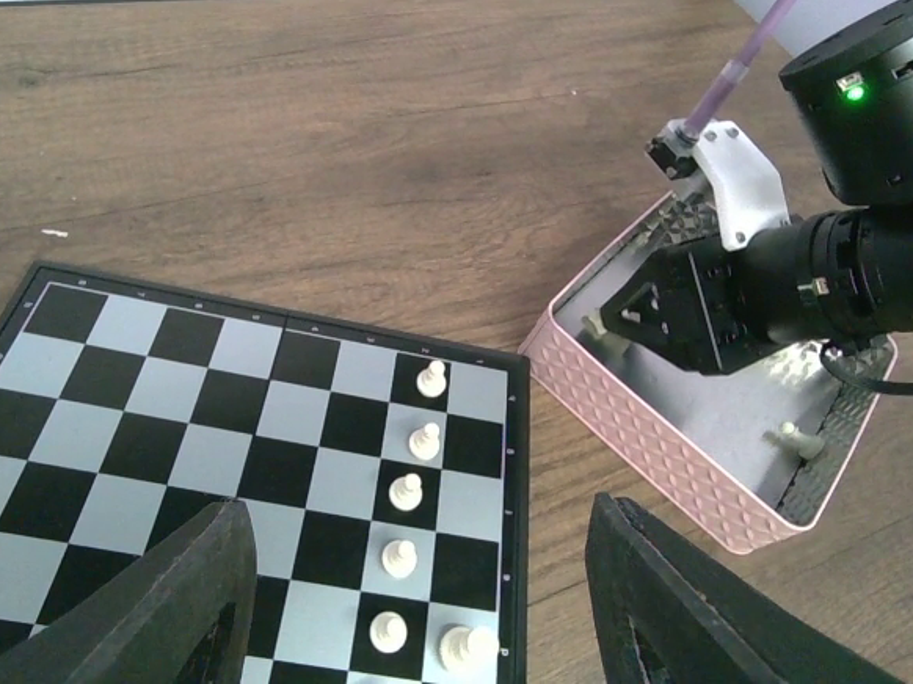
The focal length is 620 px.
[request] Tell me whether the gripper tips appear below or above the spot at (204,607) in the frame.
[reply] above
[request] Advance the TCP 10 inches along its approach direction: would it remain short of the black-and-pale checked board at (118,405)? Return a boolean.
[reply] false
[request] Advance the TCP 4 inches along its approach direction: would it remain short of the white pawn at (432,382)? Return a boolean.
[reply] true
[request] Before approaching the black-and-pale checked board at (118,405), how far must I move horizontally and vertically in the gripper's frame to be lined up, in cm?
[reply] left by 14.8 centimeters / down by 9.5 centimeters
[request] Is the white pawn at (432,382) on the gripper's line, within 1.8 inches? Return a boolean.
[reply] false
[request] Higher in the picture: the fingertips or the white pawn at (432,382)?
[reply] the white pawn at (432,382)
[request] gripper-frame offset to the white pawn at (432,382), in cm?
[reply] right by 0.6 centimeters / down by 10.1 centimeters / forward by 21.2 centimeters
